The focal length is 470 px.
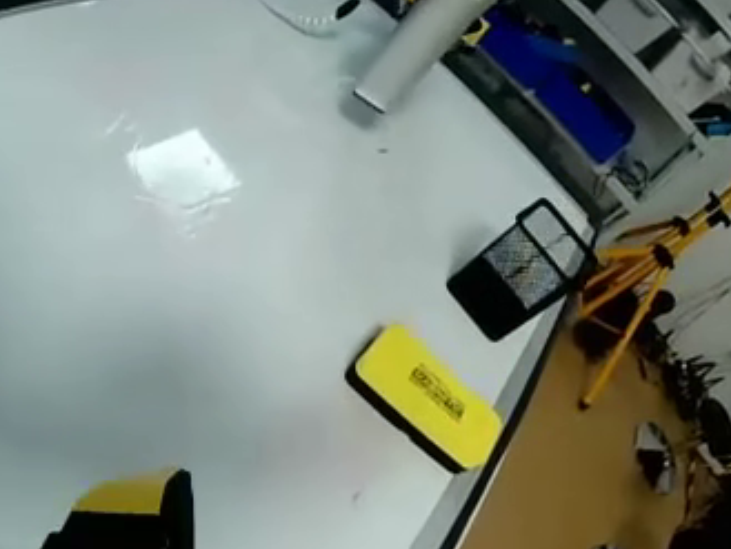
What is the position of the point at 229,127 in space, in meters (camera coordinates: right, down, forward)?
(-0.121, -0.124, 0.381)

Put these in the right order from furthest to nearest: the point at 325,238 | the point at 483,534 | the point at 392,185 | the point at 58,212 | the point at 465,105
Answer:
1. the point at 483,534
2. the point at 465,105
3. the point at 392,185
4. the point at 325,238
5. the point at 58,212

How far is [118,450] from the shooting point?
208mm

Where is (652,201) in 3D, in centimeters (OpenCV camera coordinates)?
(142.0, -37.9, 201.1)

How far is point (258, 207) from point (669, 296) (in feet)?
6.868

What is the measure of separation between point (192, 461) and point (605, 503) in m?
1.729

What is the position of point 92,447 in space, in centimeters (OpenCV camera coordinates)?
(-14.6, 8.6, 20.1)

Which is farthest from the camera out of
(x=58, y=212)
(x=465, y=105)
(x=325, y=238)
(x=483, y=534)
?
(x=483, y=534)

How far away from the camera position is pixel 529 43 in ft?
5.331

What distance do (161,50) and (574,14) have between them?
192.5 centimetres

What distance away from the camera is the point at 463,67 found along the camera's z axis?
759 mm

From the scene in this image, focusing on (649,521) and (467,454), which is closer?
(467,454)

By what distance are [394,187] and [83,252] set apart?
0.969 feet

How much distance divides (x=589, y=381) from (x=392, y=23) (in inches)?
66.65

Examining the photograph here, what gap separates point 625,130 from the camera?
68.33 inches

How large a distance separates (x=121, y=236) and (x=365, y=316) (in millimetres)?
184

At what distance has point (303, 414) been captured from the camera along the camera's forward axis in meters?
0.277

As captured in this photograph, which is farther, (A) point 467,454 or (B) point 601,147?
(B) point 601,147

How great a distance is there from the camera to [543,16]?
177.2cm

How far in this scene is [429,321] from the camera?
0.378 m

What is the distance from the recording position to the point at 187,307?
27.7cm

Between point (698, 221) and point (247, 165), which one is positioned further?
point (698, 221)

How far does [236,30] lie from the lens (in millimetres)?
470
